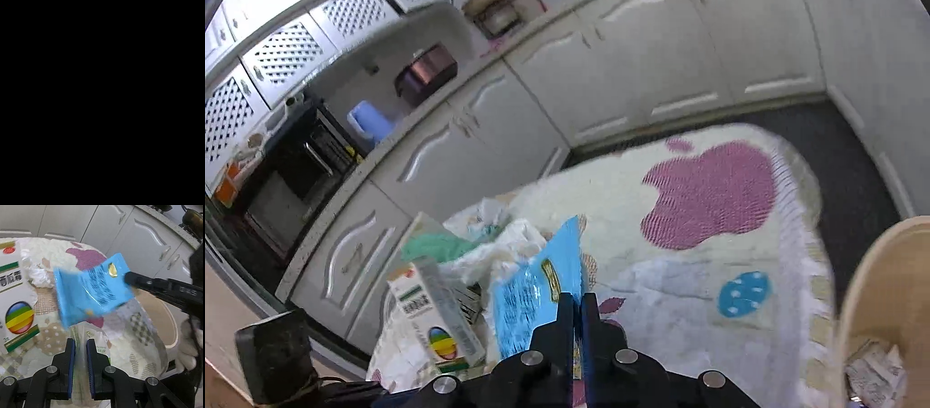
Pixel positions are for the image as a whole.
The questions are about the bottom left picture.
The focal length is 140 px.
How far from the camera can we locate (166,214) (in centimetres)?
108.7

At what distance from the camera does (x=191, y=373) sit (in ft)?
0.534

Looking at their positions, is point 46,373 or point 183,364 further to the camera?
point 183,364

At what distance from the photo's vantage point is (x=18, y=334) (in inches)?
4.74

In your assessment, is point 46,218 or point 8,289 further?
point 46,218

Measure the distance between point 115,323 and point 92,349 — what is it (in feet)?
0.467

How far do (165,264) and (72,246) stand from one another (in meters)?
0.550

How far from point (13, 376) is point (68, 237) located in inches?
55.88

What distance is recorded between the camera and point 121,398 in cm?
5.7

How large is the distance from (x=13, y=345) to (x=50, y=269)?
0.172 metres

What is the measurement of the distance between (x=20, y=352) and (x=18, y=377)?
0.030m

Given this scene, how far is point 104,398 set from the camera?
67 mm

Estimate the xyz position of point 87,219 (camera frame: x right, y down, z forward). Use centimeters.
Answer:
(-10.7, -86.3, 117.9)

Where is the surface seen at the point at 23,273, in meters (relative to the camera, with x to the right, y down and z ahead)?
(-0.074, -0.032, 0.115)

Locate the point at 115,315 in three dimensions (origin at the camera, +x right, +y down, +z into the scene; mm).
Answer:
(26, 16, 253)

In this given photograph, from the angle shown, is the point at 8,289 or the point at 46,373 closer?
the point at 46,373

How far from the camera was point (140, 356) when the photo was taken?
0.221m

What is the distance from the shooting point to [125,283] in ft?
0.659

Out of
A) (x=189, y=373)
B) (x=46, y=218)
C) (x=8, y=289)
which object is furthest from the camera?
(x=46, y=218)

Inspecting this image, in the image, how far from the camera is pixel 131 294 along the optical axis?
0.658 feet

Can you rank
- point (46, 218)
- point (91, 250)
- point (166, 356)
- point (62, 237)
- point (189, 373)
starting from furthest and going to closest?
point (62, 237) > point (46, 218) > point (91, 250) > point (166, 356) > point (189, 373)

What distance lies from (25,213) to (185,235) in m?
1.182

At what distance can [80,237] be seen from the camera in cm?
133.8
